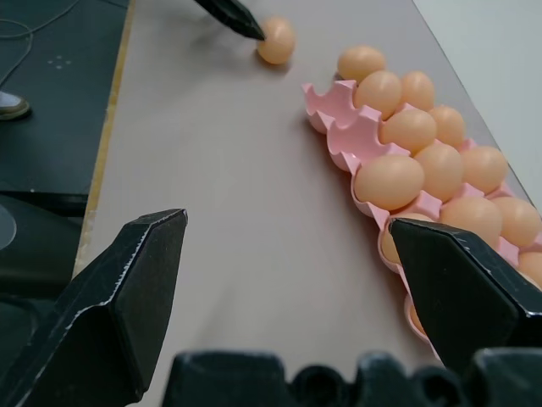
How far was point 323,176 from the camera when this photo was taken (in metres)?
0.273

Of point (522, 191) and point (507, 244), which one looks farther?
point (522, 191)

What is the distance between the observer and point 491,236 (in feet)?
0.729

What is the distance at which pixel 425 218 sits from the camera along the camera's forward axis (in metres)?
0.221

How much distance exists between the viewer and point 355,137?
0.278 metres

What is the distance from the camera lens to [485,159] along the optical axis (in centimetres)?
26.2

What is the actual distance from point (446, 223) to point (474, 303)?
7.16 inches

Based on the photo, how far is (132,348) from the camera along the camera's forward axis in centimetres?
6.2

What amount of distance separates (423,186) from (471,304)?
0.194 m

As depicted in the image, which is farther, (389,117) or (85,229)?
(389,117)

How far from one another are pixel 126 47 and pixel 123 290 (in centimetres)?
31.8

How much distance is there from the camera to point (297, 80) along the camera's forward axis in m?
0.335

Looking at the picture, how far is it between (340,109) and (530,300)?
258 mm

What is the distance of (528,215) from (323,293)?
15.9cm

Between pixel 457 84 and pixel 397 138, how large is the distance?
0.209 metres

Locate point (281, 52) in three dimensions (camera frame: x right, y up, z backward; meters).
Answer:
(0.014, 0.142, -0.317)

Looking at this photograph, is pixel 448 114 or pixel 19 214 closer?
pixel 448 114

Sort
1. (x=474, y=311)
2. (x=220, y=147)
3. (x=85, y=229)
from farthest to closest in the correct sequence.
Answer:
(x=220, y=147) > (x=85, y=229) > (x=474, y=311)

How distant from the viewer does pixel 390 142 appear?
0.871ft

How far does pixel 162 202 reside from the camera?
0.757 feet

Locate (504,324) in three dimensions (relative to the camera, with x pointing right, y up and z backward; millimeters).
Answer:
(43, -22, -60)

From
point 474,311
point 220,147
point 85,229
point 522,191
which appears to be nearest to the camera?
point 474,311

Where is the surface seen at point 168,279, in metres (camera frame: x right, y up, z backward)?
(-0.025, -0.020, -0.086)
